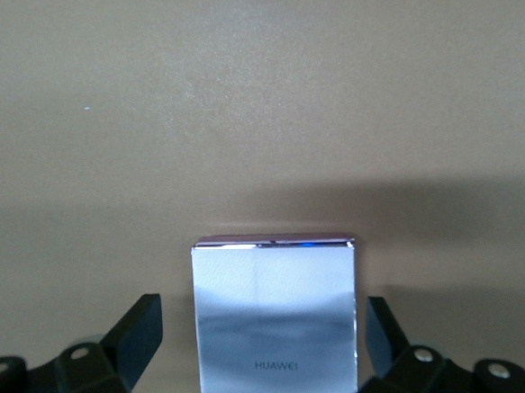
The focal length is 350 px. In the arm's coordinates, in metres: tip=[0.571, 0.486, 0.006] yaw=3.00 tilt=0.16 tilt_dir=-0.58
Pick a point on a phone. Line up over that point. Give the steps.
Phone: pixel (275, 307)
Going straight down, the gripper lands at: (267, 305)
Error right in the image ≈ 0.005 m
Error up in the image ≈ 0.001 m
Image right, in the arm's axes = (cos(yaw), sin(yaw)) = (cos(3.00), sin(3.00)) = (-0.990, 0.141)
Image up, in the arm's axes = (-sin(yaw), cos(yaw)) = (-0.141, -0.990)
Move = error right · image right + error up · image up = 0.005 · (-0.990, 0.141) + 0.001 · (-0.141, -0.990) = (-0.005, 0.000) m
New position = tip + move = (0.571, 0.486) + (-0.005, 0.000) = (0.566, 0.486) m
Distance to move = √((-0.005)² + 0.000²) = 0.005 m
Lined up before the move (within 0.02 m)? 0.005 < 0.02, so yes
